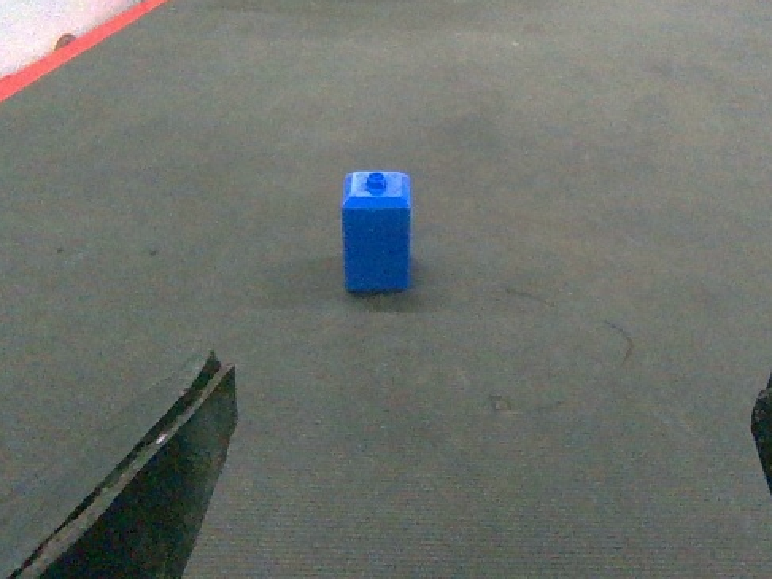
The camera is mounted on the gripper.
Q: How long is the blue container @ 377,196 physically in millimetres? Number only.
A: 82
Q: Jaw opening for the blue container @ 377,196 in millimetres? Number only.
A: 43
